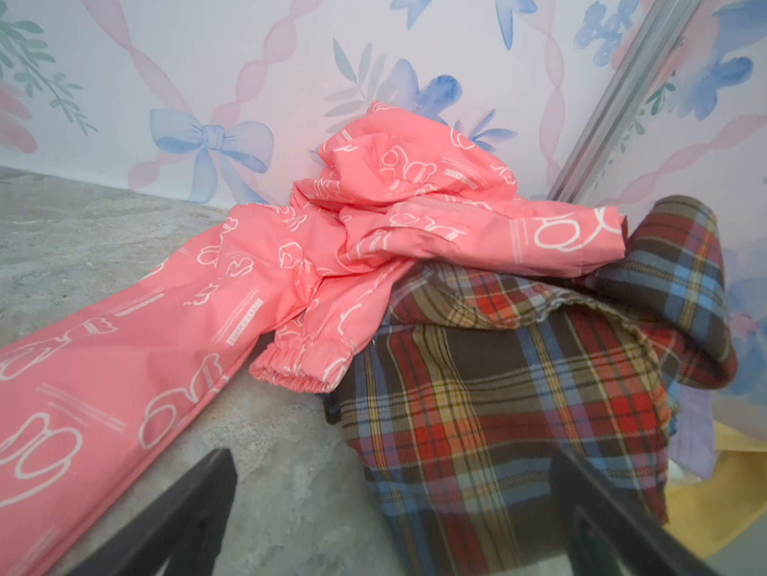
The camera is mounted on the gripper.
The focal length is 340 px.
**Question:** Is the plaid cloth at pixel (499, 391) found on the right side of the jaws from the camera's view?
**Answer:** yep

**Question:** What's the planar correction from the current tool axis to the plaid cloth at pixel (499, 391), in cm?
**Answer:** right by 6.4 centimeters, down by 5.6 centimeters

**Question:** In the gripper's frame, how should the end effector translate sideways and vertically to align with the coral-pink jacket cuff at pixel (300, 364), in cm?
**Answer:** left by 5.9 centimeters, down by 6.3 centimeters

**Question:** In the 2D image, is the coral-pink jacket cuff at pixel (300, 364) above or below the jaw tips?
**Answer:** above

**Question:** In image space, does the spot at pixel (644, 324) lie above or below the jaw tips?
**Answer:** above

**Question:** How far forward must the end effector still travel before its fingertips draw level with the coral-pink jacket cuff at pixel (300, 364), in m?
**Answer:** around 0.114 meters

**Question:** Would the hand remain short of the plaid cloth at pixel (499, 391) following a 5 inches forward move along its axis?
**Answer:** nope

